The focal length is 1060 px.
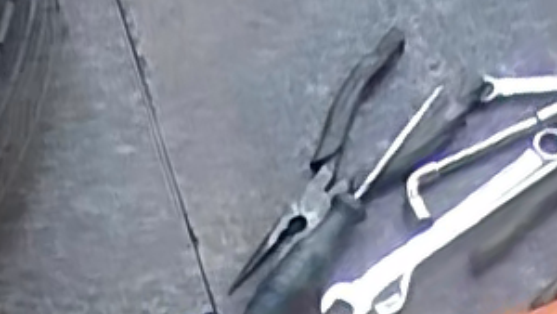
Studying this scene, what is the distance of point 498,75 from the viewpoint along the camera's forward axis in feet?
2.183

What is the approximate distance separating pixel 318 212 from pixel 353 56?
11.7 cm

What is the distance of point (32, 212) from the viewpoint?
2.120 feet

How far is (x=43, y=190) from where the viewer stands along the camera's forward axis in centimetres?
65.8

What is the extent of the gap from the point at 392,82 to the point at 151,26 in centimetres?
16.6

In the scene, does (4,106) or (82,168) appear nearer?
(4,106)

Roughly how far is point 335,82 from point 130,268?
6.85 inches

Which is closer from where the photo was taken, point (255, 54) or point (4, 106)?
point (4, 106)

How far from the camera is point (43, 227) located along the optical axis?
0.642 m

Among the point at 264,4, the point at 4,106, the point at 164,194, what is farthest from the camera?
the point at 264,4

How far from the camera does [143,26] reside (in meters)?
0.711

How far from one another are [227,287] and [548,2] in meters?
0.284

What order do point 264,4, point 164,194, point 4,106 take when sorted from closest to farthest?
point 4,106
point 164,194
point 264,4

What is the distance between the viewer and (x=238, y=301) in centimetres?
61.1

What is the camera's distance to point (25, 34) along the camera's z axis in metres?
0.582

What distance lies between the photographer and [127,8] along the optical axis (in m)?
0.716

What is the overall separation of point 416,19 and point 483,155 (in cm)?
11.2

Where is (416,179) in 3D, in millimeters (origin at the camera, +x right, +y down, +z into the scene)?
(83, 13, 631)

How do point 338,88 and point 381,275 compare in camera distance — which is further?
point 338,88

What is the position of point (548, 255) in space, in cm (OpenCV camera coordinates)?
(16.0, 5.8, 61.6)

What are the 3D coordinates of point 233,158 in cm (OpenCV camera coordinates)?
(-2.8, 0.1, 65.9)

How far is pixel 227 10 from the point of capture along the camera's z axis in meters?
0.723

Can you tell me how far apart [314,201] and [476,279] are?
0.347ft
